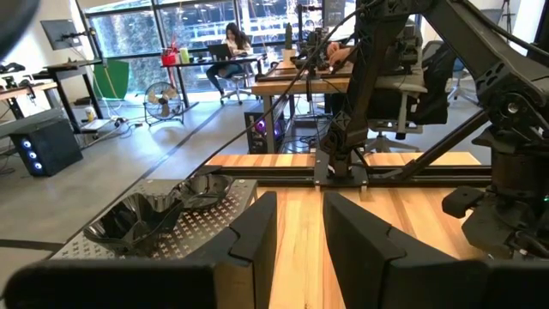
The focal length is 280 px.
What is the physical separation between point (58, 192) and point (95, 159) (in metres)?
0.667

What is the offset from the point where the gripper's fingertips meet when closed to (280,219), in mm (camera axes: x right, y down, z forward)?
(0, 110, 470)

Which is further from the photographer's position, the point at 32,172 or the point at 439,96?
the point at 32,172

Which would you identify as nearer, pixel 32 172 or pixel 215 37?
pixel 32 172

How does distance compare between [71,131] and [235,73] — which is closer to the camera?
[71,131]

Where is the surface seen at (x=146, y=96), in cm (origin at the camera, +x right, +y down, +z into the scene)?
(-184.7, -86.1, 392.7)

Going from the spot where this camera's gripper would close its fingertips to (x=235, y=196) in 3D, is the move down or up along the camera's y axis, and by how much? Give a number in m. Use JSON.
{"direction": "down", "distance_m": 0.042}

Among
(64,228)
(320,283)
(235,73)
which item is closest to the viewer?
(320,283)

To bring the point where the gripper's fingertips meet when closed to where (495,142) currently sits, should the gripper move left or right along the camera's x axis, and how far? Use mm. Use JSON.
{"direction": "right", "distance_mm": 252}

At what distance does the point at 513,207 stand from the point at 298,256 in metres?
0.313

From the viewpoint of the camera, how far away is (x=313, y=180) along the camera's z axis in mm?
670

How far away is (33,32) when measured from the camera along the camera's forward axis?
3.304m

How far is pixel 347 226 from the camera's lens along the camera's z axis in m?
0.080

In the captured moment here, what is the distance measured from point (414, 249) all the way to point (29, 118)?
3846 millimetres

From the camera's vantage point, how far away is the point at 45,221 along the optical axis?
6.560 feet

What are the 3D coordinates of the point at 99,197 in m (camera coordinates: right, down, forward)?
(-1.434, 0.330, 2.240)

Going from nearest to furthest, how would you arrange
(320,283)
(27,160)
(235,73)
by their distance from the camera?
(320,283)
(27,160)
(235,73)

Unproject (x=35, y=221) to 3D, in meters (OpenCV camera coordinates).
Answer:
(-1.775, 0.470, 2.024)

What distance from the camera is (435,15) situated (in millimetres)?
384

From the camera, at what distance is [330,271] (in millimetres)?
447

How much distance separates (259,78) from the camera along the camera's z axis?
6.672ft

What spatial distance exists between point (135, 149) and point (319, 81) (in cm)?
240.3

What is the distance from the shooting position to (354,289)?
7.6cm

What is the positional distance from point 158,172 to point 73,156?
3.775 feet

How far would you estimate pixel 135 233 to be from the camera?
33.4cm

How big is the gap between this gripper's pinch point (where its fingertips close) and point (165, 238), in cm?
29.7

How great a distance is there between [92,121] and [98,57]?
2.881 feet
